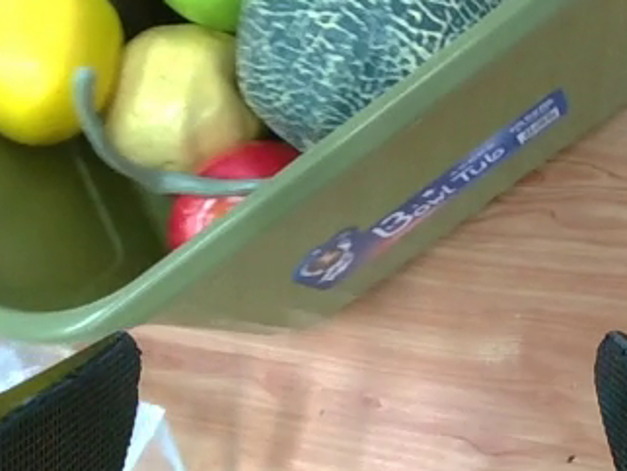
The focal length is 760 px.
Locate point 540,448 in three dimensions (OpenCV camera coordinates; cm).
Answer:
(9.9, 9.3, 32.2)

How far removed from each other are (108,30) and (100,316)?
15.2 cm

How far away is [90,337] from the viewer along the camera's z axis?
0.234 meters

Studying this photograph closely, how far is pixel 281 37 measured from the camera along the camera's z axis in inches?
10.29

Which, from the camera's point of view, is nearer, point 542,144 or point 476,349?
point 542,144

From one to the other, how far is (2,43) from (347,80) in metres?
0.148

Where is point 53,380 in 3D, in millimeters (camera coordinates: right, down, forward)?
(-39, 22, 117)

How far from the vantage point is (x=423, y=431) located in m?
0.346

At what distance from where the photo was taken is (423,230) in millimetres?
323

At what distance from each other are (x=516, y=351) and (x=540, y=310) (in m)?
0.021

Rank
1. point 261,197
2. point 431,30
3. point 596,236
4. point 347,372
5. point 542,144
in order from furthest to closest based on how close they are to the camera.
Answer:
point 347,372, point 596,236, point 542,144, point 431,30, point 261,197

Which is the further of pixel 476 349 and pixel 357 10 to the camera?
pixel 476 349

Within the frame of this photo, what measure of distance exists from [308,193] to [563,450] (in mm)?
179

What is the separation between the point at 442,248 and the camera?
1.191 feet

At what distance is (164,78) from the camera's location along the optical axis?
337 mm

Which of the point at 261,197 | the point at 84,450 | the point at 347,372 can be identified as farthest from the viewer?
the point at 347,372

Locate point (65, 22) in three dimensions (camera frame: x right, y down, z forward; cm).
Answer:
(-10.1, -8.7, 31.7)

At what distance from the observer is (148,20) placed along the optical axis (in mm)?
378

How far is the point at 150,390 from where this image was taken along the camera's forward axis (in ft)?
1.364

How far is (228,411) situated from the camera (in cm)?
39.3

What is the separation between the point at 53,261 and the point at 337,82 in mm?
139

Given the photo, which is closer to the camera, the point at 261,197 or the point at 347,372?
the point at 261,197

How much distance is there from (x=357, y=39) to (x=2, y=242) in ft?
0.510
